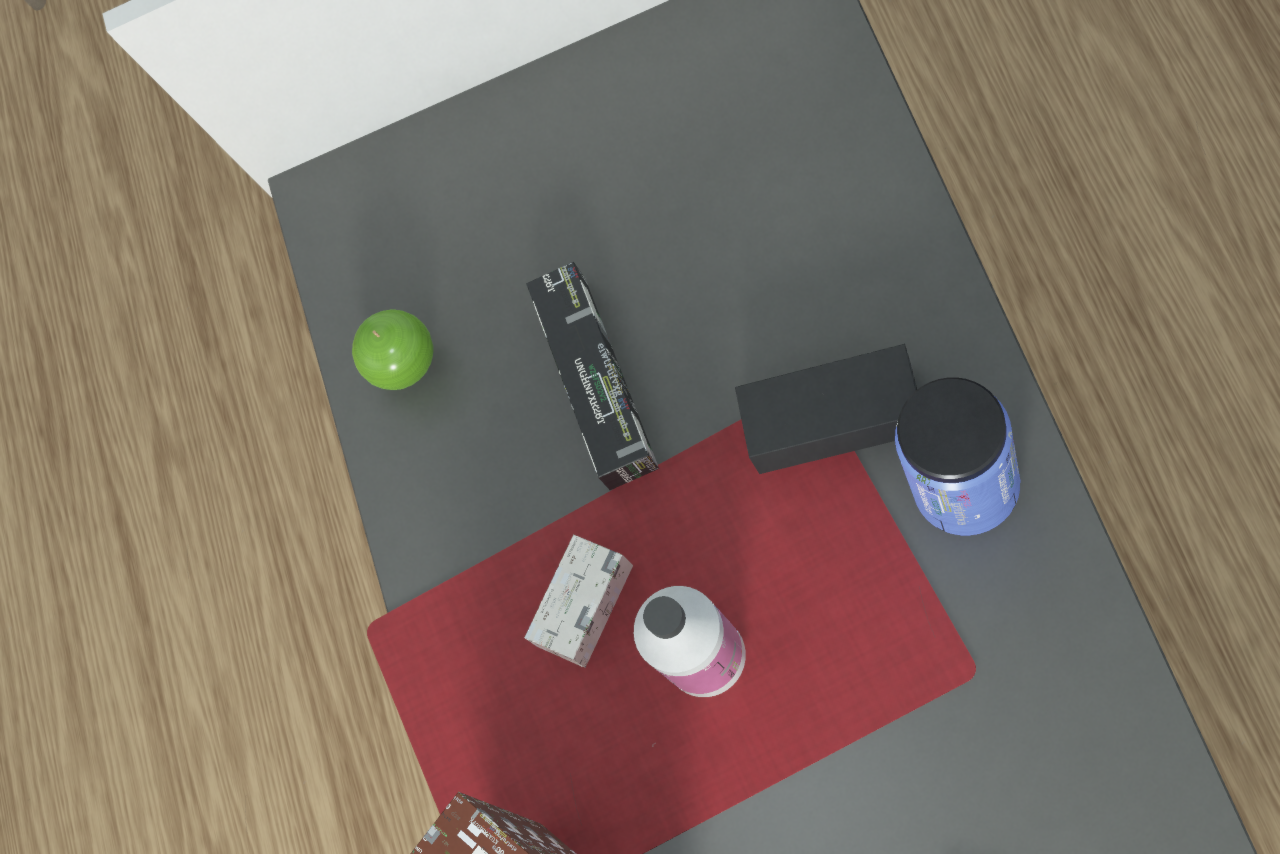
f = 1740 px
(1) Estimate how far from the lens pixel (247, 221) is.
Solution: 2.78 meters
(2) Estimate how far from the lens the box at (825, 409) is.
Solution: 1.43 meters
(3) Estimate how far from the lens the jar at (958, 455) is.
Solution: 1.28 meters
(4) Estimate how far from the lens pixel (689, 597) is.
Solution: 1.34 meters
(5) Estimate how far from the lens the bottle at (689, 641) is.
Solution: 1.32 meters
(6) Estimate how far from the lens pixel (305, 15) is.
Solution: 1.52 meters
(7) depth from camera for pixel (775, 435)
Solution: 1.44 meters
